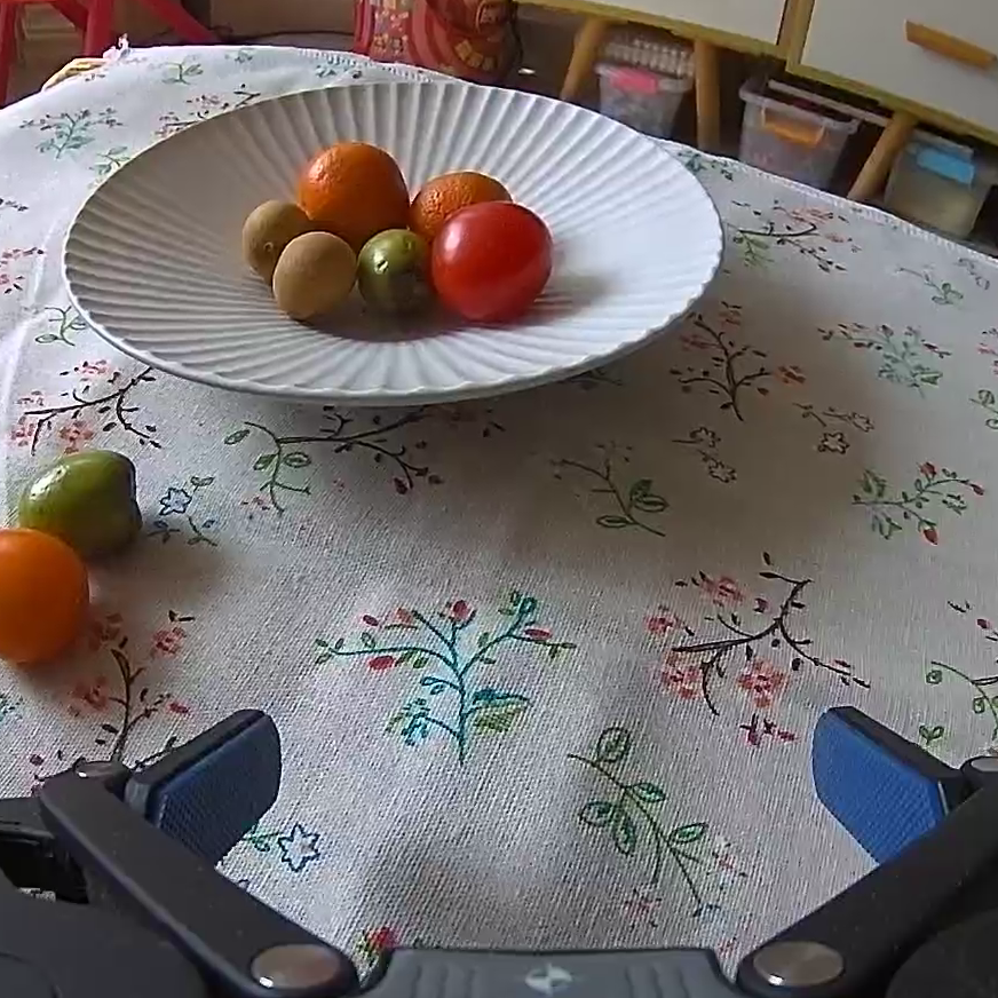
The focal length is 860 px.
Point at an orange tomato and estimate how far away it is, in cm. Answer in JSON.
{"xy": [16, 594], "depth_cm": 16.1}
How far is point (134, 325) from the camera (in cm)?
20.3
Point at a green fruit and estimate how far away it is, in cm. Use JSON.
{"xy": [79, 503], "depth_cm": 18.2}
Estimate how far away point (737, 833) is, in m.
0.168
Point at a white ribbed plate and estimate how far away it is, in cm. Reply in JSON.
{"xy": [611, 199], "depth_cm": 28.5}
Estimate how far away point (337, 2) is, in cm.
135.0
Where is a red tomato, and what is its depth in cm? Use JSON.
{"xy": [491, 259], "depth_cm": 23.5}
